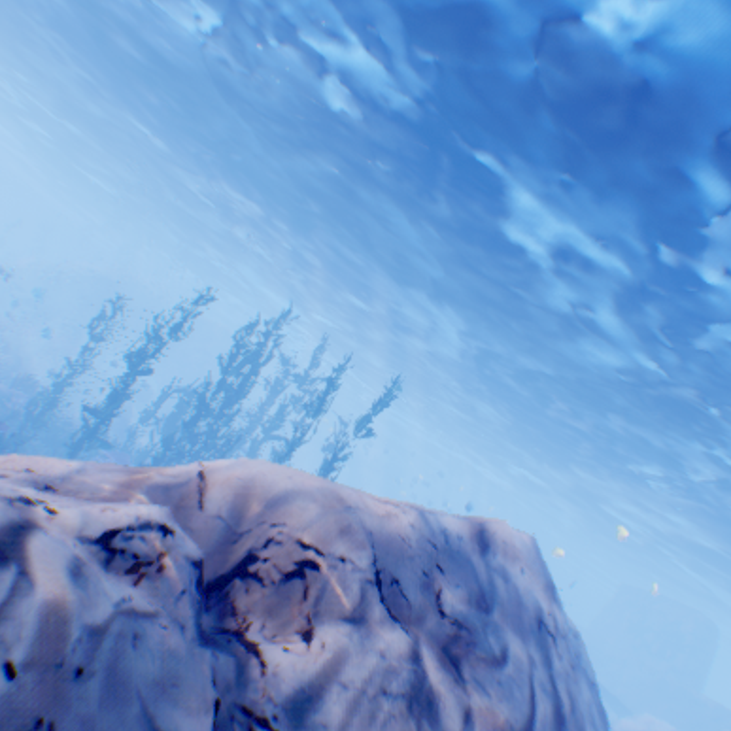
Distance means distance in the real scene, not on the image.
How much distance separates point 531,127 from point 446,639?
10351 mm

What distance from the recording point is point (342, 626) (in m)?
3.56

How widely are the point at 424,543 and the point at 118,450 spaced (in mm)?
19398

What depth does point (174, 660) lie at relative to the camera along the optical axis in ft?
8.47

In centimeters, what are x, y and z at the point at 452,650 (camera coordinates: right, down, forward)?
(59, 192, 401)

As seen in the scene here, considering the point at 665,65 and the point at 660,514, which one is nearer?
the point at 665,65

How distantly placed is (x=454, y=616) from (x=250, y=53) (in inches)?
612

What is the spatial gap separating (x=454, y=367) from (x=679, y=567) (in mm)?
23430

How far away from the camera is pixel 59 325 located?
42172 mm

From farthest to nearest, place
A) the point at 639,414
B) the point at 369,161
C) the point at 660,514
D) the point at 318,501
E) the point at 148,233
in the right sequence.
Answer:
the point at 148,233
the point at 660,514
the point at 639,414
the point at 369,161
the point at 318,501

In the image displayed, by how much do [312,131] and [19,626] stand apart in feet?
56.3

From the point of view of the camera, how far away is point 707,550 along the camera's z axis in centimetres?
3122

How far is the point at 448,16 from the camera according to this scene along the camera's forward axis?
34.7ft

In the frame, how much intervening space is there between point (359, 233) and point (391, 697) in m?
19.8

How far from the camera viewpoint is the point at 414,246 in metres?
20.0

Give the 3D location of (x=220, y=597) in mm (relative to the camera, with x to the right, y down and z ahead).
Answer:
(-892, 1440, 3759)

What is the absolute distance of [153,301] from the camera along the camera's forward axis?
156 feet

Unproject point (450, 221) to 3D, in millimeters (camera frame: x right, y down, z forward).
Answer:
(2429, -4035, 17027)

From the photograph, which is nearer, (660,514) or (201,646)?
(201,646)

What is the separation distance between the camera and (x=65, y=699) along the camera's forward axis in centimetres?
199

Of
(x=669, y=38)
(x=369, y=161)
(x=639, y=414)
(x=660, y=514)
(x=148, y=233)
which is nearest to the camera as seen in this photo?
(x=669, y=38)

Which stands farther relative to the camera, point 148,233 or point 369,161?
point 148,233

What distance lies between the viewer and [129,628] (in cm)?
241
